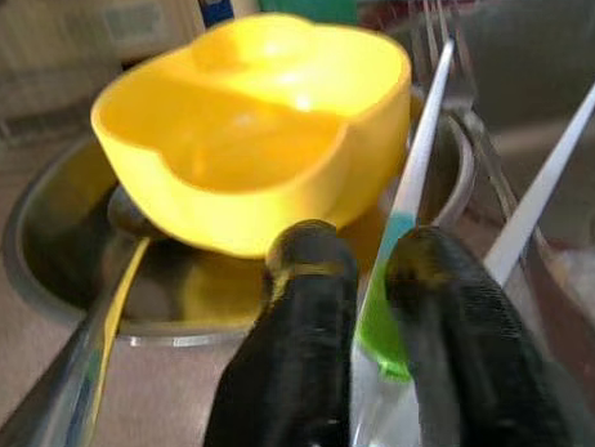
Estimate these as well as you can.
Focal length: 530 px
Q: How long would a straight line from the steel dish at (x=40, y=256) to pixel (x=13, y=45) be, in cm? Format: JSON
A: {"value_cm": 14.8}
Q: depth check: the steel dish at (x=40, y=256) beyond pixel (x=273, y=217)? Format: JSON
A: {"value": true}
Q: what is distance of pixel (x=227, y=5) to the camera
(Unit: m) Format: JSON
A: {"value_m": 0.308}
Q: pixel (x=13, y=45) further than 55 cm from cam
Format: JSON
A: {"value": false}
